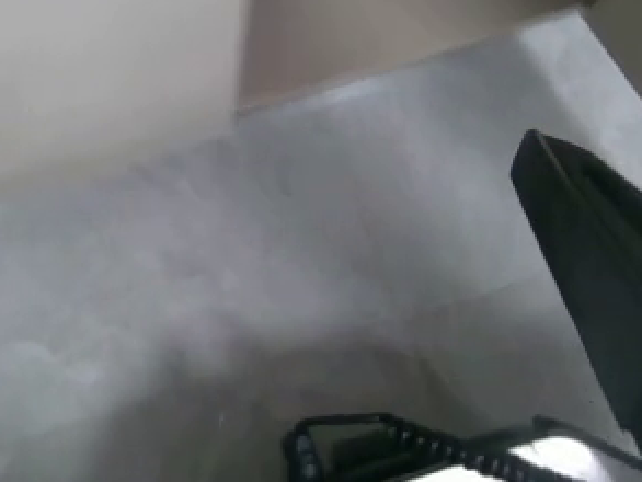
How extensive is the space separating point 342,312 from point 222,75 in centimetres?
36.7

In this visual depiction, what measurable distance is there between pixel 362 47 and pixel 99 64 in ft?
1.100

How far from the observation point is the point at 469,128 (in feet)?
2.586

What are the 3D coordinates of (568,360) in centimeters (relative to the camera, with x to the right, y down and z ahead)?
(24.9, 12.1, 78.2)

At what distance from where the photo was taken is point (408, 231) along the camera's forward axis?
767 mm

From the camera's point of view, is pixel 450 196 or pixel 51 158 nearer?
pixel 51 158

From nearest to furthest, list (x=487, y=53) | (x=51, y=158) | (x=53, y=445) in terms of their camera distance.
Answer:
(x=51, y=158) < (x=53, y=445) < (x=487, y=53)

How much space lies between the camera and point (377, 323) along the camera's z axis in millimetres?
750

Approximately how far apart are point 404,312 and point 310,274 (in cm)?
10.4

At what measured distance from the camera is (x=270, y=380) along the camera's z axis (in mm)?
721

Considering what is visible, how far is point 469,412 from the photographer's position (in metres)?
0.756

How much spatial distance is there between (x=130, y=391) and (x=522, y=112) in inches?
20.12

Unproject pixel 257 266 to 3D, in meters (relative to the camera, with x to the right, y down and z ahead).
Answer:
(-0.068, 0.026, 0.732)

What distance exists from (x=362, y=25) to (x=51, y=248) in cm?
37.5

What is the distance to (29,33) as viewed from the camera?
30.4cm

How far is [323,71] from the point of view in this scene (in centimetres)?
63.0

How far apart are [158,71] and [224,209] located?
0.339 metres

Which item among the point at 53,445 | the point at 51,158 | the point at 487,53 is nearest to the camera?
the point at 51,158

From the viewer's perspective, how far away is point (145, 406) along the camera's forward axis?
69.7cm

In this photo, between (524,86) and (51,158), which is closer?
(51,158)

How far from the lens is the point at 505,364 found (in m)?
0.766

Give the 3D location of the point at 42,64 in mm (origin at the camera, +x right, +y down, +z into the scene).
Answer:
(-141, -89, 337)

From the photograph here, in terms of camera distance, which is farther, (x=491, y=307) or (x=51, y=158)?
(x=491, y=307)
